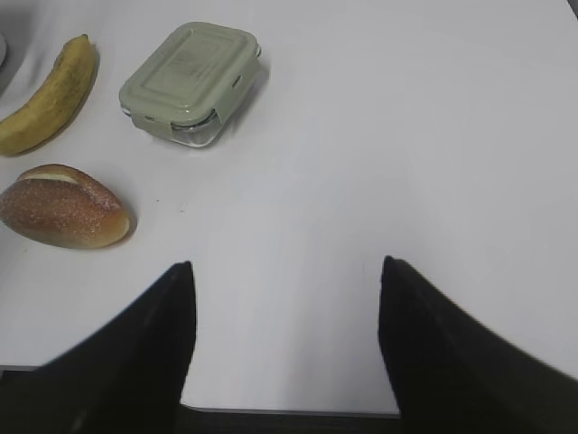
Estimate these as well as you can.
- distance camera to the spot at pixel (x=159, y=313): 9cm
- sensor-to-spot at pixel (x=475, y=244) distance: 36cm
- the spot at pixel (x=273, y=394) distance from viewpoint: 31cm
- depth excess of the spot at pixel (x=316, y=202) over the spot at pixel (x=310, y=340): 7cm
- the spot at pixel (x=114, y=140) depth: 47cm
